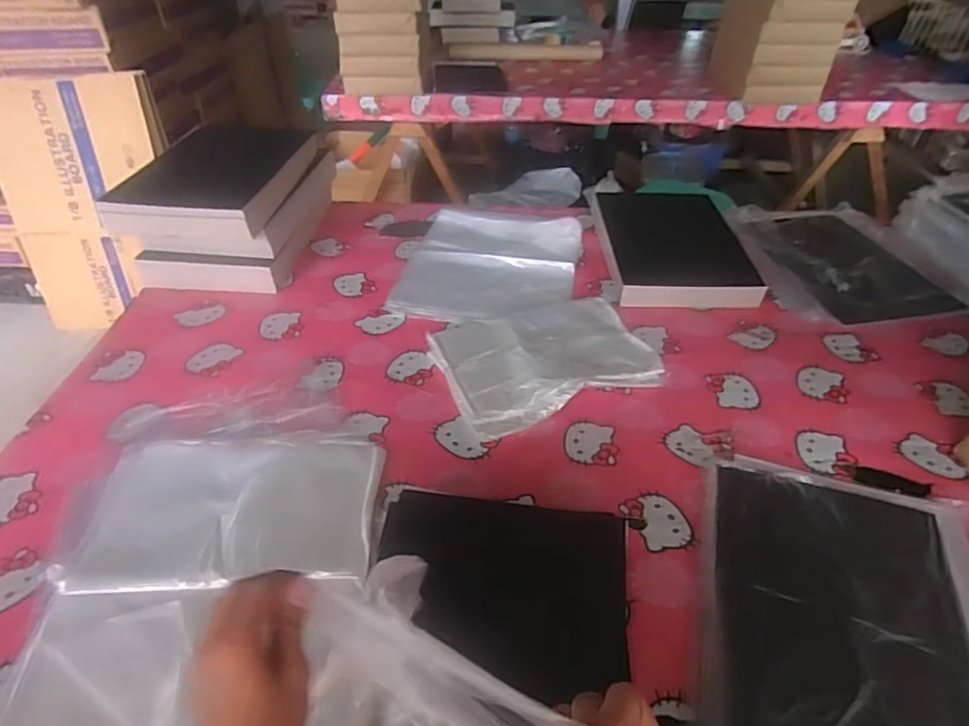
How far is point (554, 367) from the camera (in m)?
0.914
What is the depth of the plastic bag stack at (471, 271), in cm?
117.3
